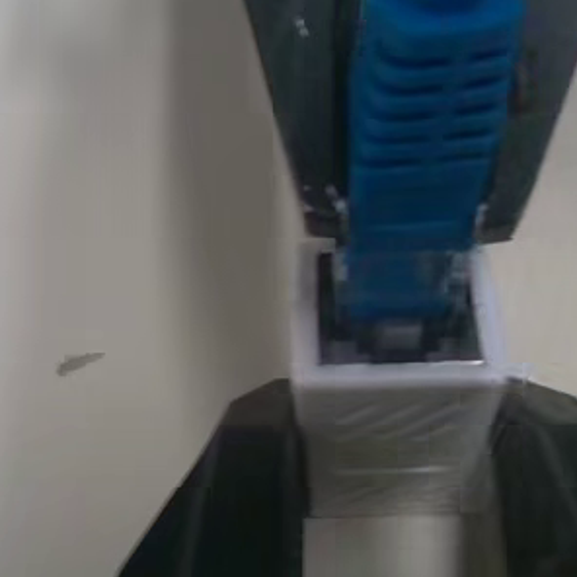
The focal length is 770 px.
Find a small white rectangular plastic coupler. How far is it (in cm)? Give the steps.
Location: (394, 429)
Endpoints: (291, 379), (505, 379)
Size in pixels = 505 − 291 = 214 px
Real size ≈ 2.2 cm
Distance = focal length × real size ÷ size in pixels = 770 × 2.2 ÷ 214 = 7.9 cm
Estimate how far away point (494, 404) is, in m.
0.081
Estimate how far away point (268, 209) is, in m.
0.127
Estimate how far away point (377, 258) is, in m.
0.071
